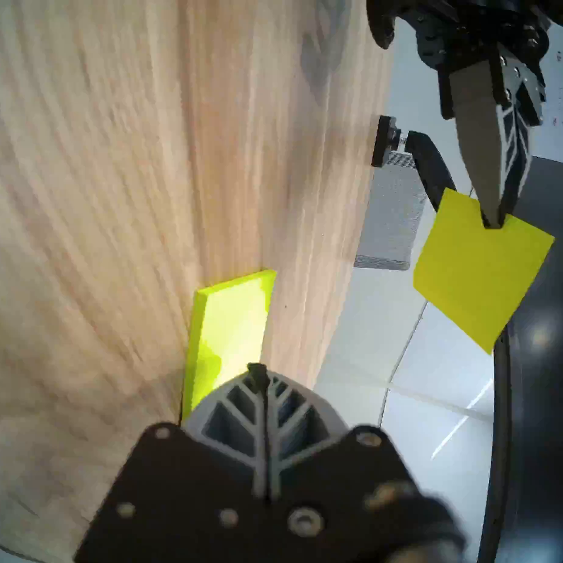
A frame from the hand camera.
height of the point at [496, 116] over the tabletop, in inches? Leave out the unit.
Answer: 4.0
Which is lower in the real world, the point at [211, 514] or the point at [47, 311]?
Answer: point at [47, 311]
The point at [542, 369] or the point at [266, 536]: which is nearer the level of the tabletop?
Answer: point at [266, 536]
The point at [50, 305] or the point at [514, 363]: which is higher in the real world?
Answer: point at [514, 363]
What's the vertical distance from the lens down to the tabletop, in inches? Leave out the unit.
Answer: 2.5
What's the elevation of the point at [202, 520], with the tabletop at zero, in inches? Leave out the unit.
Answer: 1.9
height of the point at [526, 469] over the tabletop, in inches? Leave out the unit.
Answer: 9.1
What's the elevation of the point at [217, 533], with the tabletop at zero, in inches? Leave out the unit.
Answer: 2.0
